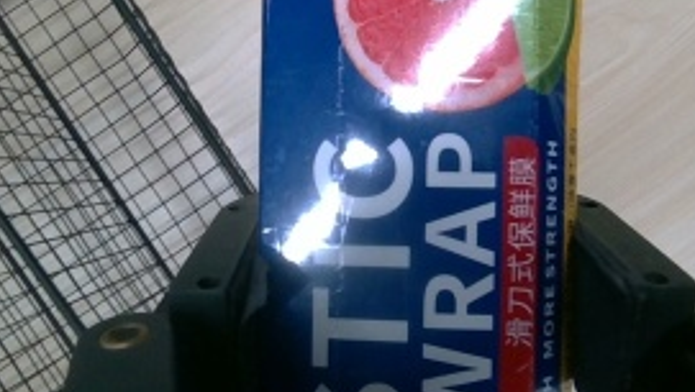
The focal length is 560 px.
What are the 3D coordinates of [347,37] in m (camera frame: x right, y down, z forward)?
(0.000, -0.023, 0.081)

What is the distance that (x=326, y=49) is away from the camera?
3.19 inches

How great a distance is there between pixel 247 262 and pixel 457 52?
0.04 metres

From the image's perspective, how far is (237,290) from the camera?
76 millimetres

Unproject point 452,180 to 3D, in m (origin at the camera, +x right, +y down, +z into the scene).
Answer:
(0.015, -0.002, 0.080)

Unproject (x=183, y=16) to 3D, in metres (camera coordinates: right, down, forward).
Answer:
(-0.099, -0.108, 0.335)

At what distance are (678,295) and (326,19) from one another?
6.0 cm

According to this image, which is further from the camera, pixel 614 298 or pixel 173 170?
pixel 173 170

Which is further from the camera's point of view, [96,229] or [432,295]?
[96,229]

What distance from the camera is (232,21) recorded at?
33.6 centimetres

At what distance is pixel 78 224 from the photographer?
1.092ft

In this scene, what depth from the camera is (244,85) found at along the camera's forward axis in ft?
1.10

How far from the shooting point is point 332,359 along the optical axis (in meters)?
0.08

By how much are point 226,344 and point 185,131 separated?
28.1 centimetres

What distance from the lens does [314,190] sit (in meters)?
0.08

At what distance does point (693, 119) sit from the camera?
347mm

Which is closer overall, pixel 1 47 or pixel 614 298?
pixel 614 298

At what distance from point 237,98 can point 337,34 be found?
266 millimetres

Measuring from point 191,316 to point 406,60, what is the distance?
46 mm

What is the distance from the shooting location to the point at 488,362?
79mm

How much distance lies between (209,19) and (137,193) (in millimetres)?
113
